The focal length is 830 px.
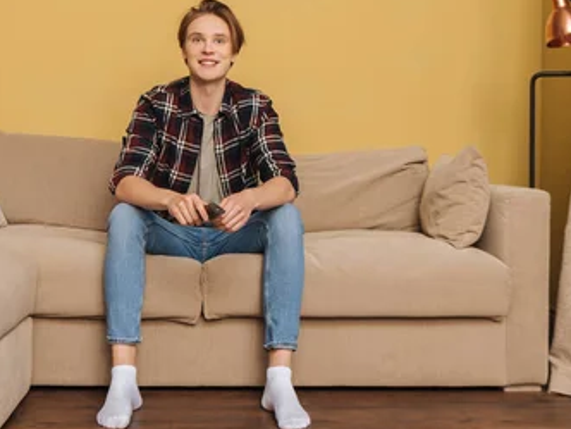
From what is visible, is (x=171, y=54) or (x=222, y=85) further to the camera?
(x=171, y=54)

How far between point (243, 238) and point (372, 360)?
51cm

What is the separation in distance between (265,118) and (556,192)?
1516 mm

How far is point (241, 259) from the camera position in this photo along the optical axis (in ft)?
7.76

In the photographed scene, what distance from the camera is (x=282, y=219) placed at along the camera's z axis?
2.27m

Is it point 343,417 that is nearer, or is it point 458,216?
point 343,417

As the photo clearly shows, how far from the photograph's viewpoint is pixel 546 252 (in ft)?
8.33

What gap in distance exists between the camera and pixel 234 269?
2.35 m

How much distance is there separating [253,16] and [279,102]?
0.37 metres

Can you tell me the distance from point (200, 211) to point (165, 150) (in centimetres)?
40

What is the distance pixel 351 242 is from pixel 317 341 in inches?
12.6

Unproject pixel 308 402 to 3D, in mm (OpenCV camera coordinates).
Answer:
(60, 508, 2319)

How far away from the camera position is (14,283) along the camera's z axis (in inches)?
77.4

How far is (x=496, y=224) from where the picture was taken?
2.57 meters

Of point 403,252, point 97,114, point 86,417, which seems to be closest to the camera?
point 86,417

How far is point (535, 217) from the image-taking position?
2.54 metres

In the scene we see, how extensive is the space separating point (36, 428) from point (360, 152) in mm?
1611

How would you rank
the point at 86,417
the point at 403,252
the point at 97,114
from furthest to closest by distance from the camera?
1. the point at 97,114
2. the point at 403,252
3. the point at 86,417

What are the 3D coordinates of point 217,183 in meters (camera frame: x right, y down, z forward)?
(-0.21, -0.09, 2.51)

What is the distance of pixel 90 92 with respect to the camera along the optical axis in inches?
131

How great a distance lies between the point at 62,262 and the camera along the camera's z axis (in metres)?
2.31

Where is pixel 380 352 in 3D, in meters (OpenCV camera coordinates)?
(0.27, 0.39, 2.44)
